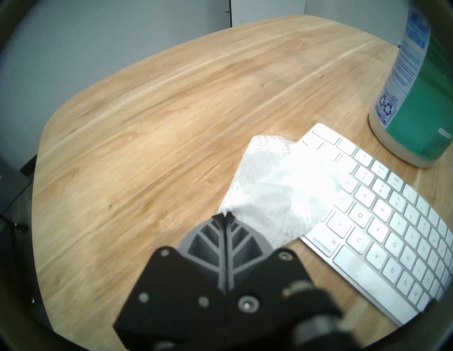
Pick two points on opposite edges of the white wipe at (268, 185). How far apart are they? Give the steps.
True size ~ 8.2 cm
Endpoints: (237, 170), (325, 214)
Size in pixels = sqrt((325 - 237)**2 + (214 - 170)**2) = 98 px
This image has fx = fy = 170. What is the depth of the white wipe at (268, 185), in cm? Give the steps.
Depth = focal length * true size / size in pixels = 170 * 8.2 / 98 = 14.2 cm
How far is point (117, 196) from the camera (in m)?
0.157
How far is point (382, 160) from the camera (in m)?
0.158
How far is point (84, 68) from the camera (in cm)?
107.9
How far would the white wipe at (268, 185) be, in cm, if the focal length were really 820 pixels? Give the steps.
Depth = focal length * true size / size in pixels = 820 * 8.2 / 98 = 68.6 cm
